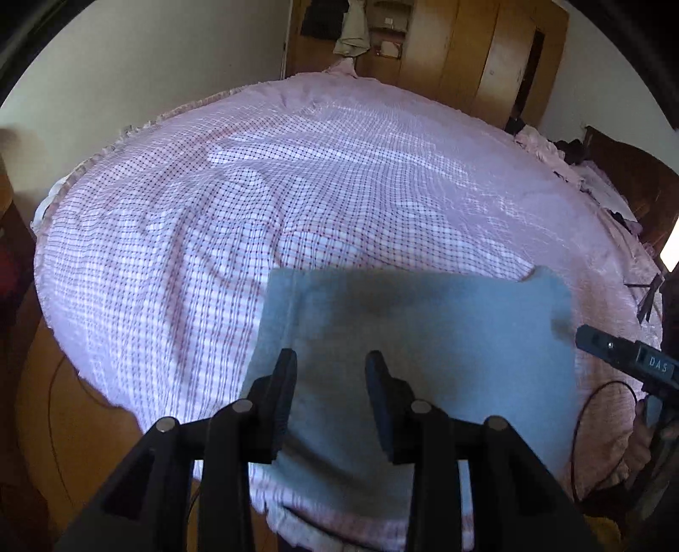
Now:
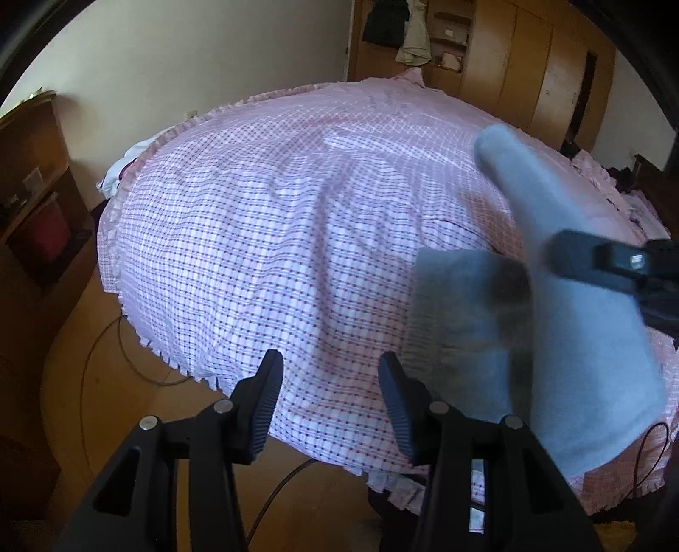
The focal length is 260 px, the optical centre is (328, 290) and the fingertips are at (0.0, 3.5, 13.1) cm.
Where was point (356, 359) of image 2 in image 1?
[213, 387]
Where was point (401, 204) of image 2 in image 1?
[258, 220]
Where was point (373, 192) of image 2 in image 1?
[235, 211]
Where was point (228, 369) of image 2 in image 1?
[124, 398]
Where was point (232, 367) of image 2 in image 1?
[125, 397]
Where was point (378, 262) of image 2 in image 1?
[229, 289]
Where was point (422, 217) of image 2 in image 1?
[282, 231]
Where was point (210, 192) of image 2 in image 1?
[96, 236]
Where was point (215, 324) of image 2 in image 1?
[111, 359]
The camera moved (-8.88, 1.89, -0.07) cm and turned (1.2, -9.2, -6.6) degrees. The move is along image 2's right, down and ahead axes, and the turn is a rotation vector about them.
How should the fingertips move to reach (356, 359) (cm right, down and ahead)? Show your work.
Same point in image 1: (213, 387)
Lens distortion: too large to triangulate
Depth ~ 18.7 cm
Right of the camera = (x - centre x) * depth / focal length = (356 - 328) * 18.7 / 260 = 2.0 cm
Down from the camera = (y - centre y) * depth / focal length = (359 - 290) * 18.7 / 260 = 5.0 cm
Offset = (right, down, depth) - fingertips = (2.0, 5.0, 18.7) - (0.0, 3.5, 13.1) = (2.0, 1.5, 5.6) cm
Between the fingers? no
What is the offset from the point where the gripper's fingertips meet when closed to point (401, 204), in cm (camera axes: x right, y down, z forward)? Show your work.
Same point in image 1: (258, 220)
Lens distortion: too large to triangulate
Depth ~ 23.6 cm
Right of the camera ~ 7.1 cm
Down from the camera ~ -8.4 cm
Offset = (right, down, depth) - fingertips = (7.1, -8.4, 23.6) - (0.0, 3.5, 13.1) = (7.1, -11.9, 10.5) cm
Between the fingers? no
